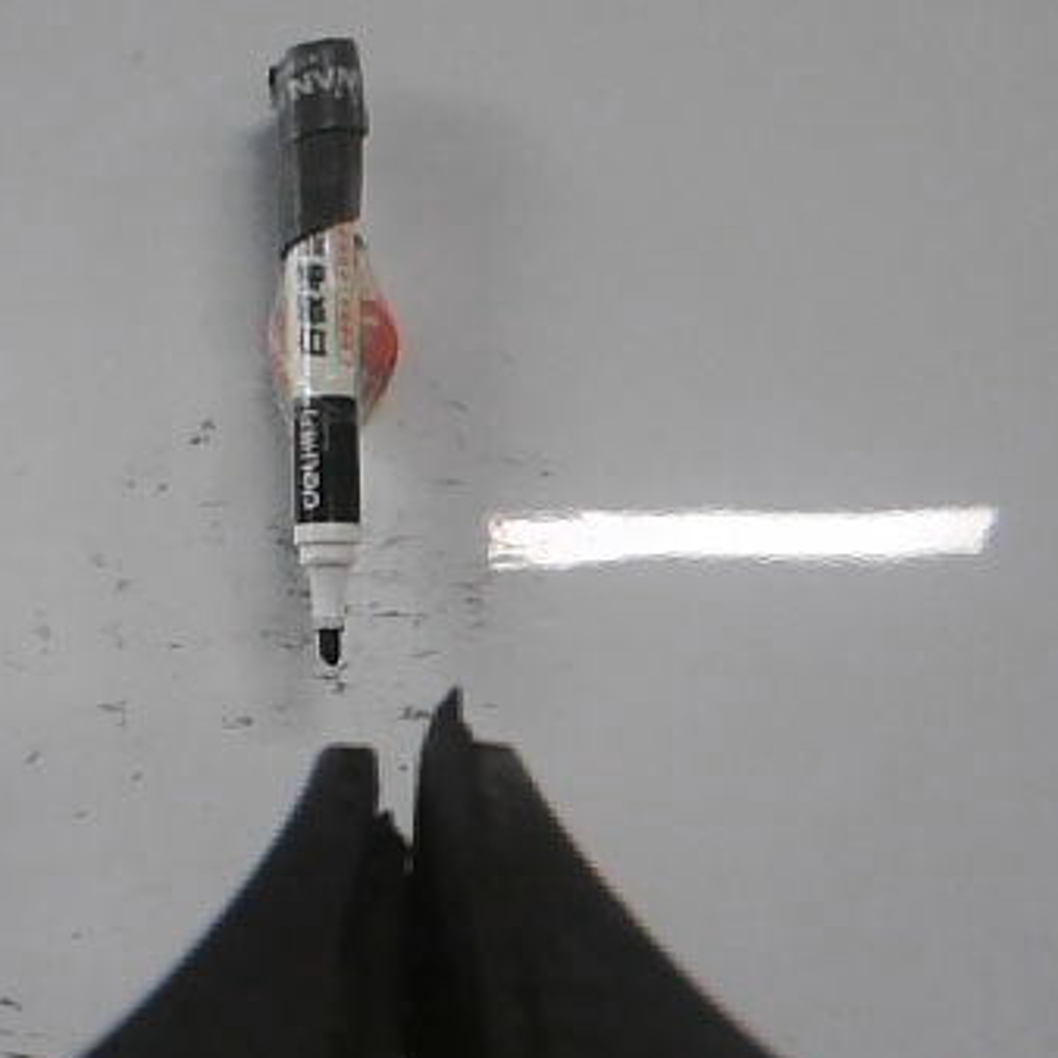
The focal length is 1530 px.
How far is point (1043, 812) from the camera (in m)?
0.35
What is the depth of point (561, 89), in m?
0.36
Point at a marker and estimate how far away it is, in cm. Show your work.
Location: (330, 327)
Opposite edges: (296, 48), (357, 545)
Size in the image = √((357 − 296)² + (545 − 48)²) = 501 px
Real size ≈ 10.9 cm
Distance = focal length × real size / size in the image = 1530 × 10.9 / 501 = 33.3 cm
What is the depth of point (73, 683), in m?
0.35
